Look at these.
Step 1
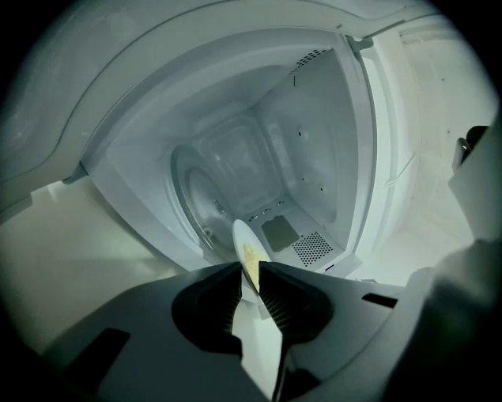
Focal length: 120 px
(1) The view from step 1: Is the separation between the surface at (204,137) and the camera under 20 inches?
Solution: yes
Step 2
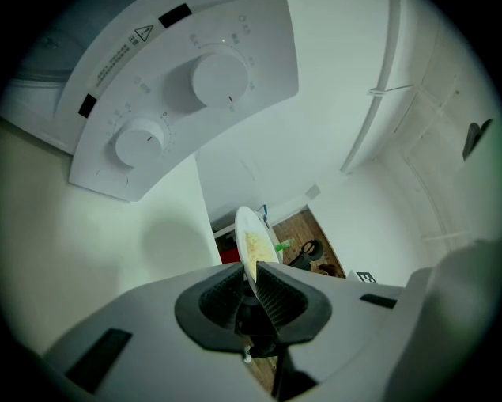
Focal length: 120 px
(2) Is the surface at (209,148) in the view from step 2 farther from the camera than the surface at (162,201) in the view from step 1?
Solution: yes
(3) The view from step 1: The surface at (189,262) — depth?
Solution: 4.6 inches
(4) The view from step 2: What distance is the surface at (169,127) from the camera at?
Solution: 3.4 inches
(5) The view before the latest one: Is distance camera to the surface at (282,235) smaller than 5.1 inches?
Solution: no
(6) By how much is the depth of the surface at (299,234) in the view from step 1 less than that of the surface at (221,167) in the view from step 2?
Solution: 18.2 inches
